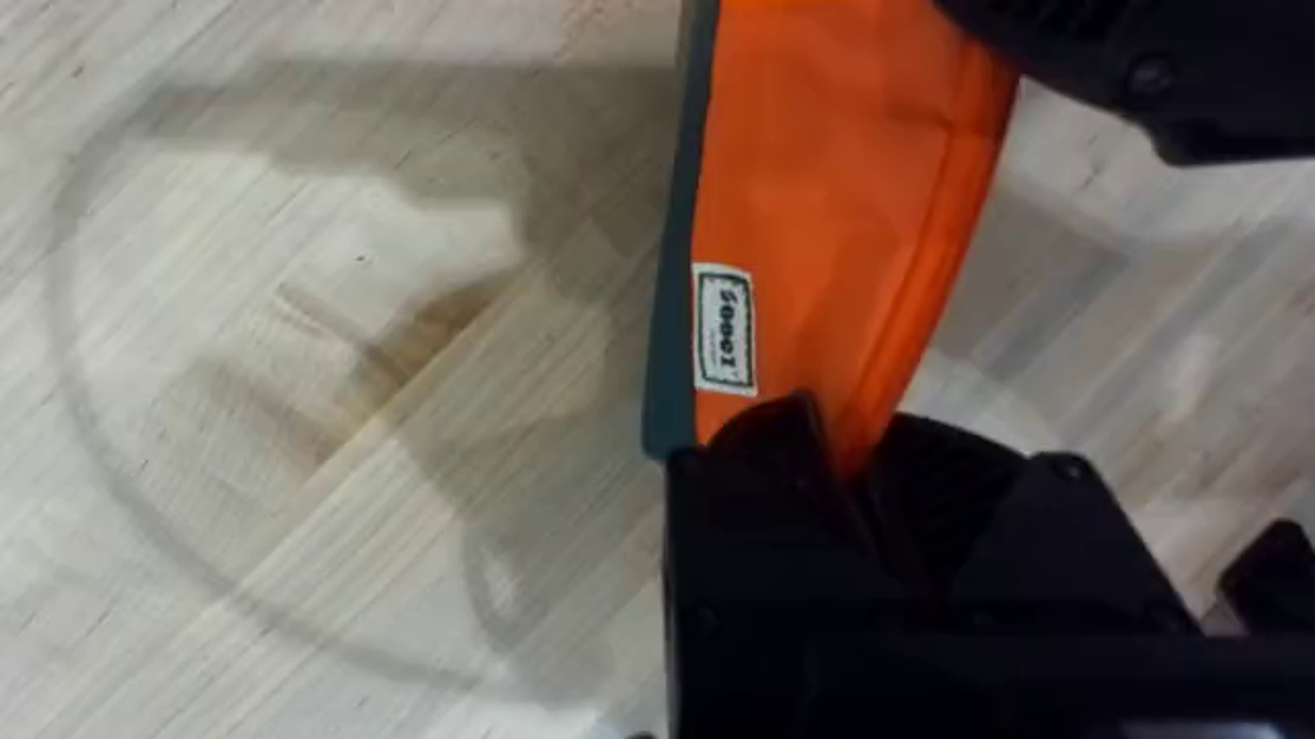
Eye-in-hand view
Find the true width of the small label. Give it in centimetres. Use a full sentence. For the small label, the width is 1.6 centimeters.
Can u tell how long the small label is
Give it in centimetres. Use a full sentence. The span of the small label along its longest direction is 3.4 centimeters.
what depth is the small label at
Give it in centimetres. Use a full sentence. The distance between the lens and the small label is 20.1 centimeters.
